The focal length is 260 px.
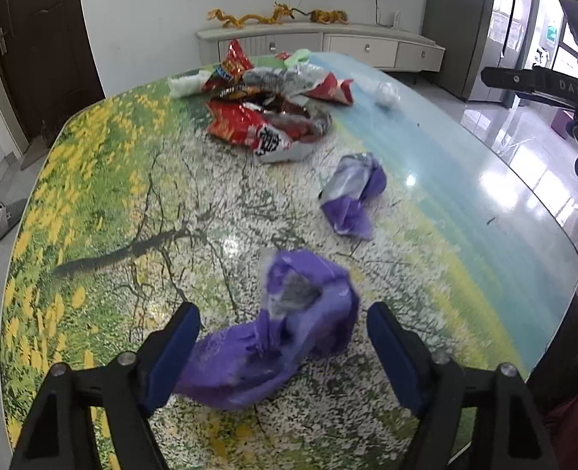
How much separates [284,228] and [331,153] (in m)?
0.098

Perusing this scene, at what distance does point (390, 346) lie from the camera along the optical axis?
0.085 m

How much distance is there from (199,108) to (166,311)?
0.845 ft

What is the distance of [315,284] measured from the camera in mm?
111

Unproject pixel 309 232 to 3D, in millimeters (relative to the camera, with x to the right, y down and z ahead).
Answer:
(14, -1, 177)

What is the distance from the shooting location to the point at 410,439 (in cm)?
9.5

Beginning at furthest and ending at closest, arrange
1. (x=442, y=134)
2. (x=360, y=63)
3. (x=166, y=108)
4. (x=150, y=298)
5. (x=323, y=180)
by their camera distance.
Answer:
1. (x=360, y=63)
2. (x=166, y=108)
3. (x=442, y=134)
4. (x=323, y=180)
5. (x=150, y=298)

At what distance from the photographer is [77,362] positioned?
0.369 feet

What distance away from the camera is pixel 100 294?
0.143 metres

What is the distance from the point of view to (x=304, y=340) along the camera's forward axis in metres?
0.100

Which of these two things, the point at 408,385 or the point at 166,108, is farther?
the point at 166,108

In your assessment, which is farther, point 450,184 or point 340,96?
point 340,96

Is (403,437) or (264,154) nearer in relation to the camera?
(403,437)

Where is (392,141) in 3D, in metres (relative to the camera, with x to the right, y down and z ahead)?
(0.110, -0.099, 0.251)

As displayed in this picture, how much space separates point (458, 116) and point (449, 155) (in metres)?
1.691

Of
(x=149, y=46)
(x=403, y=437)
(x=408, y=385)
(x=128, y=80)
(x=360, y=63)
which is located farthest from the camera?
(x=128, y=80)

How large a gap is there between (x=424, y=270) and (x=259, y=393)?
128mm

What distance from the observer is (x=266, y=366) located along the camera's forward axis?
0.102 m

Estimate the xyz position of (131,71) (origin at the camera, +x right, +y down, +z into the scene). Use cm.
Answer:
(-87.9, -92.1, 106.8)

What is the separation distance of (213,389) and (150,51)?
63.06 inches

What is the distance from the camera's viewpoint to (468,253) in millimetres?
167

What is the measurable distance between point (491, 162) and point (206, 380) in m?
0.360

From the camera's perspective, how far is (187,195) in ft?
0.648
